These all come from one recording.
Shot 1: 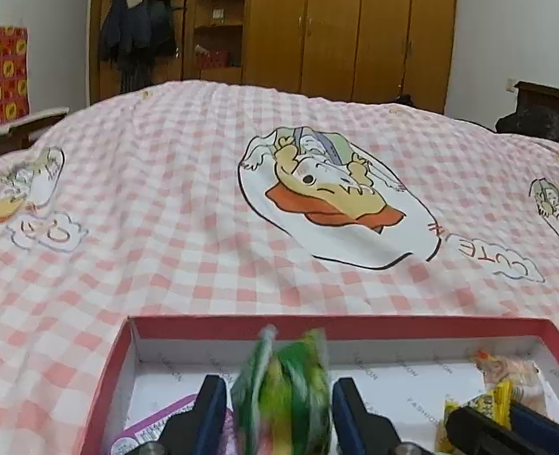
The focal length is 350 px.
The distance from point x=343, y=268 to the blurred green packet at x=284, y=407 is 22.0cm.
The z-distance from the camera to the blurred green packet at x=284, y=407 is 9.8cm.
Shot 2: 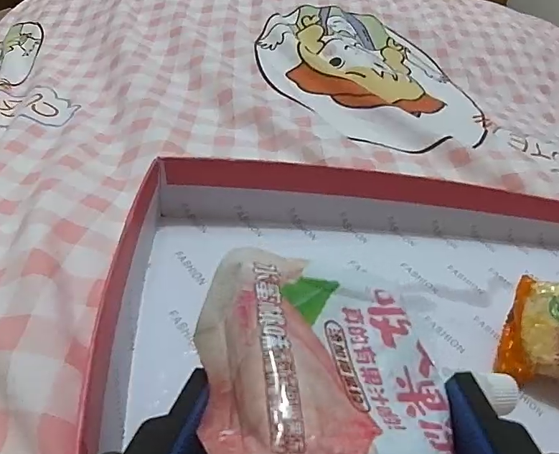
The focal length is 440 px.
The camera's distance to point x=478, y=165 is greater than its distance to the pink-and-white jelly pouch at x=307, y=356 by 23.7cm.
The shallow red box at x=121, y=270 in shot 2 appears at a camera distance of 15.0cm.
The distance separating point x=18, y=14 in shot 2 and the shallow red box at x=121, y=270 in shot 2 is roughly 69.1cm.
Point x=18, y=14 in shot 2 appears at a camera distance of 58.2cm.
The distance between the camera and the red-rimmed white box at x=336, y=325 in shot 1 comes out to 18.3cm.
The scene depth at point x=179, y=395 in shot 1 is 15.6cm.
